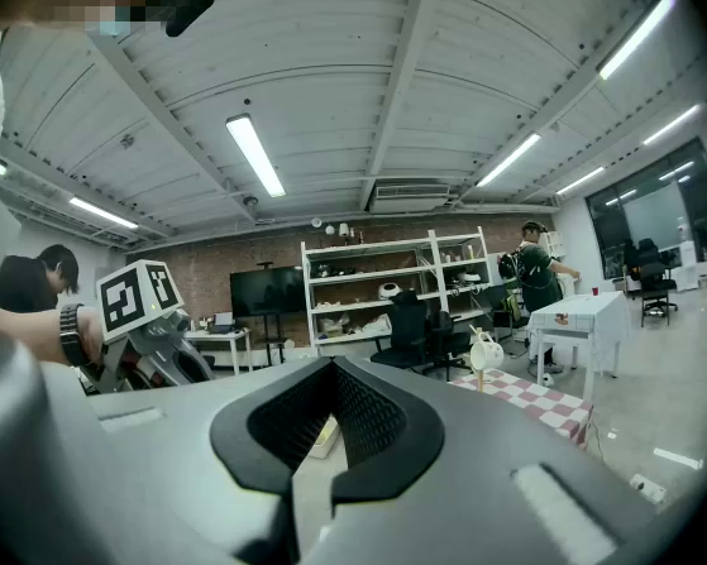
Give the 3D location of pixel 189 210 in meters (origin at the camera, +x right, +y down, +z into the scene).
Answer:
(-2.893, -1.246, 2.524)

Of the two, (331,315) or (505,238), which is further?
(505,238)

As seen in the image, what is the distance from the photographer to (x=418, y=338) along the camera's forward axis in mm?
2175

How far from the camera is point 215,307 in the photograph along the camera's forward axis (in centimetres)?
297.4

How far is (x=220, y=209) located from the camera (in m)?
2.766

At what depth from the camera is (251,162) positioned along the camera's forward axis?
1.415 meters

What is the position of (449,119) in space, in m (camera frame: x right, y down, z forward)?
(1.093, -1.736, 1.561)

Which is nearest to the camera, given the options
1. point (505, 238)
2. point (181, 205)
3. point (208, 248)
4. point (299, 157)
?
point (299, 157)

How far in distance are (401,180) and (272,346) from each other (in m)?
3.366

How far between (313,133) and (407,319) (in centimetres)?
236.2

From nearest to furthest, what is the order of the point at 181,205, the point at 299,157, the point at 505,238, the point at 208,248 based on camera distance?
the point at 299,157 < the point at 181,205 < the point at 208,248 < the point at 505,238

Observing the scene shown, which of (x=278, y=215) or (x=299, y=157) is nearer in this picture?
(x=299, y=157)

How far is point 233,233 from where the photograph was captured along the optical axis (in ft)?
9.818

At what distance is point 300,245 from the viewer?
3.214m

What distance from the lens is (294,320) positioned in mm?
3077

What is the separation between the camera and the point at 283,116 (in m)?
1.336

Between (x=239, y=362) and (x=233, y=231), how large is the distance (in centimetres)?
233.7

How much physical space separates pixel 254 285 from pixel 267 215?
141.7cm

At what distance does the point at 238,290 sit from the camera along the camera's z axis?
2.640 metres

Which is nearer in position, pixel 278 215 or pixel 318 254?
pixel 318 254

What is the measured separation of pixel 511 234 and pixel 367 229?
3399 millimetres

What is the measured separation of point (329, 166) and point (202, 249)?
9.577ft

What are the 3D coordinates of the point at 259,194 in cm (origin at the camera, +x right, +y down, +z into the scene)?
(-144.5, -137.5, 256.7)
